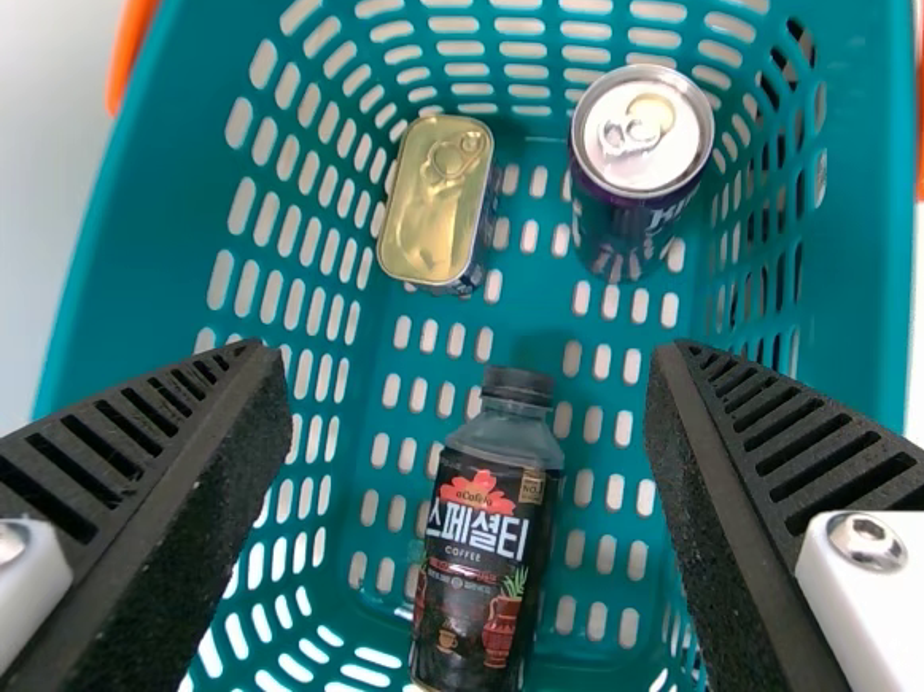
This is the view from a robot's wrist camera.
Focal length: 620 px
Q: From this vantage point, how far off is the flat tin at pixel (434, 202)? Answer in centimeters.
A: It's about 36 cm away.
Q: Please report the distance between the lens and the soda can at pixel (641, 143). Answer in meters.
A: Somewhere near 0.24 m.
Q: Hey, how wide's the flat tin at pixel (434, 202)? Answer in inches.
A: My estimate is 2 in.
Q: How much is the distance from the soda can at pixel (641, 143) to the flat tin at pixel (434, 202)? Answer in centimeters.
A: 15 cm
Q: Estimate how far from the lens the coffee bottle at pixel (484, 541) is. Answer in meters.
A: Looks like 0.30 m.
